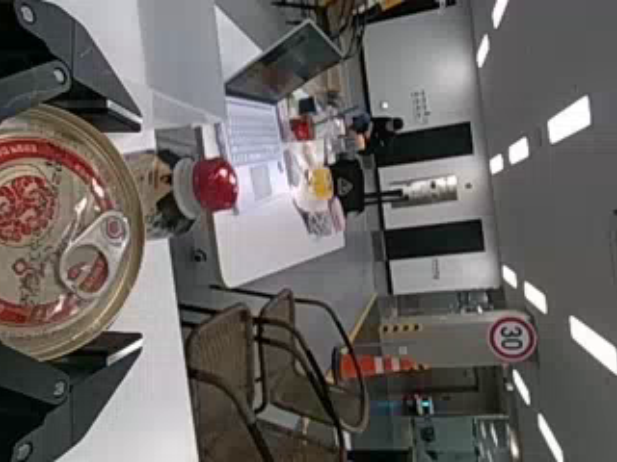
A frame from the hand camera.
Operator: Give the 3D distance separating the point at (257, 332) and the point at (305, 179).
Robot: I get 0.6 meters.
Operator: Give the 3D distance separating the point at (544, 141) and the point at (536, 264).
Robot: I get 1.7 meters.
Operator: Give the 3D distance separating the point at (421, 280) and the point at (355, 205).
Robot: I get 6.9 meters.
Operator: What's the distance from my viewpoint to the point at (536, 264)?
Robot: Estimated at 5.5 meters.
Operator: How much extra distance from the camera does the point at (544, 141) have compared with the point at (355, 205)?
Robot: Around 3.0 meters, I think.
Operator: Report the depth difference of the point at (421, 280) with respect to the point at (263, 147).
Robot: I'd say 7.2 meters.
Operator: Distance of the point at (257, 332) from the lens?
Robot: Roughly 1.5 meters from the viewpoint.
